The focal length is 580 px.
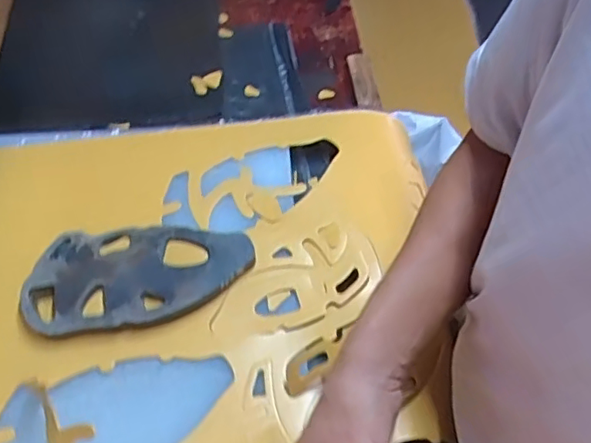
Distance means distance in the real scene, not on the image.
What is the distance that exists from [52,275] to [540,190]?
0.469 metres

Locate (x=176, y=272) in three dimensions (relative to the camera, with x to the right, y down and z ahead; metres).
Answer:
(-0.119, 0.051, 0.586)

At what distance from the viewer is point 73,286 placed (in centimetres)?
58.3

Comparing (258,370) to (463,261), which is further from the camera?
(258,370)

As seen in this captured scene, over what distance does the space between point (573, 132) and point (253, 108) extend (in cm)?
54.3

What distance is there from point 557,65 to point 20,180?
0.651m

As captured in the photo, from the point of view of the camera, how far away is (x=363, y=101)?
2.510 ft

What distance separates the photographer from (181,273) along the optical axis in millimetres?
586

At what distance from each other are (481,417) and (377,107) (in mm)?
447

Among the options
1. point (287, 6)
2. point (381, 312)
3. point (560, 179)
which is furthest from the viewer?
point (287, 6)

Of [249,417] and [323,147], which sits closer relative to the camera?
[249,417]

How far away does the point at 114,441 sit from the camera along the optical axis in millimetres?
512

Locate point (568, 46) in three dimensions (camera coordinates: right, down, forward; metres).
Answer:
(0.141, -0.090, 0.303)

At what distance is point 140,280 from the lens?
0.578m

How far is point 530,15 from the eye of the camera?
36.7cm

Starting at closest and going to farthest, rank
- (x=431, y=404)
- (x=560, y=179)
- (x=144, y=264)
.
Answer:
(x=560, y=179), (x=431, y=404), (x=144, y=264)

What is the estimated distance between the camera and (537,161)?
1.064ft

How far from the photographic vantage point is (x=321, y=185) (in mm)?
678

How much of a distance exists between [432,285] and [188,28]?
2.721ft

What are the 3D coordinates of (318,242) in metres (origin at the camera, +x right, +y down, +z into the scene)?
(0.025, 0.023, 0.634)

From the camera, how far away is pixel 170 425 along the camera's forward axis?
1.728 feet

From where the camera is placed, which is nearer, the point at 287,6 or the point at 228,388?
the point at 228,388

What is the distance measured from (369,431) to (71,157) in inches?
20.68
